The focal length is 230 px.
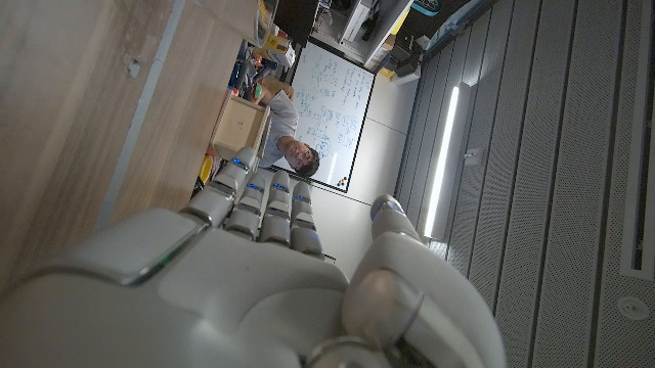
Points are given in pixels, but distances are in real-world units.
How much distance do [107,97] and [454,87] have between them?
223.4 cm

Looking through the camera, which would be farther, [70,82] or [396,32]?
[396,32]

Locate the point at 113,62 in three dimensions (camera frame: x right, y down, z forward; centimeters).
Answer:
(-17.5, -9.8, 18.9)

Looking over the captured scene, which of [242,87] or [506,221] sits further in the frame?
[506,221]

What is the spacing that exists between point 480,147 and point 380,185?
39.08 inches

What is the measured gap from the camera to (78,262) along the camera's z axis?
49mm

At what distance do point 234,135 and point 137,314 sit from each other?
590 mm

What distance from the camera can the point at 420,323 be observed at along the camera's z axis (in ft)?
0.16

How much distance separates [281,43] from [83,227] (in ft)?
2.44

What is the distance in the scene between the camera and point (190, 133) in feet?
1.29

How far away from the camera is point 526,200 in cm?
128.3

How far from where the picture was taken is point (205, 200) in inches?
3.82

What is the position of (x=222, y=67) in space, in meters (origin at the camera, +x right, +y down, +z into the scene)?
(-0.198, -0.222, 0.448)

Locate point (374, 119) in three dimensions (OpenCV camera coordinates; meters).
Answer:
(0.551, -0.705, 2.449)

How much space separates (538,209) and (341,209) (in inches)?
58.89

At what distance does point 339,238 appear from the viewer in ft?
7.69

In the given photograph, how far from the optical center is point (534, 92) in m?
1.39

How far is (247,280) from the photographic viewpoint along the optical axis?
0.200ft

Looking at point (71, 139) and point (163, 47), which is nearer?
point (71, 139)

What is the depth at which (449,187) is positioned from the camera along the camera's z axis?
1.79m

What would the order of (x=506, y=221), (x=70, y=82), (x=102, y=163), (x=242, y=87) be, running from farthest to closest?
(x=506, y=221) > (x=242, y=87) > (x=102, y=163) > (x=70, y=82)

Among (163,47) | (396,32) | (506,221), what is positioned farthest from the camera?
(396,32)

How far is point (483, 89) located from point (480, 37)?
518 millimetres
